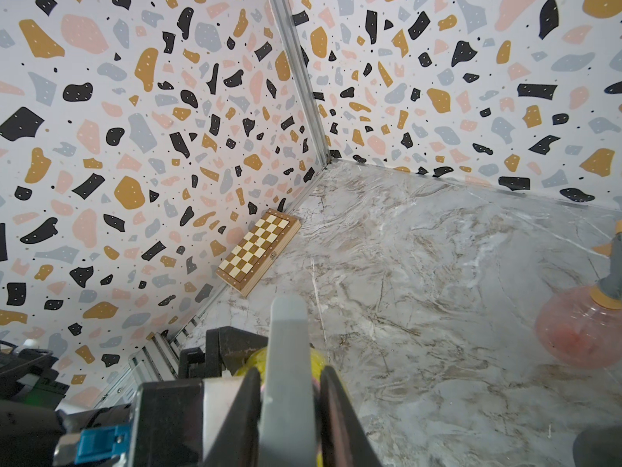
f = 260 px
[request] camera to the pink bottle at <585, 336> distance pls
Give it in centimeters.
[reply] Approx. 36.7 centimeters.
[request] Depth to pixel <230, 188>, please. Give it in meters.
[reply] Approx. 0.706 meters.
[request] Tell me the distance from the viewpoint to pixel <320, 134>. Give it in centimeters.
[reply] Approx. 86.9 centimeters.
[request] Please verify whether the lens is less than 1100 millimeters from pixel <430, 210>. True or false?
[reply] True.
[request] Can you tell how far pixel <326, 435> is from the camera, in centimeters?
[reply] Approx. 7.8 centimeters.
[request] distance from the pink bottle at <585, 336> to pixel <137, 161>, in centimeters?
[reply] Approx. 78.1 centimeters.
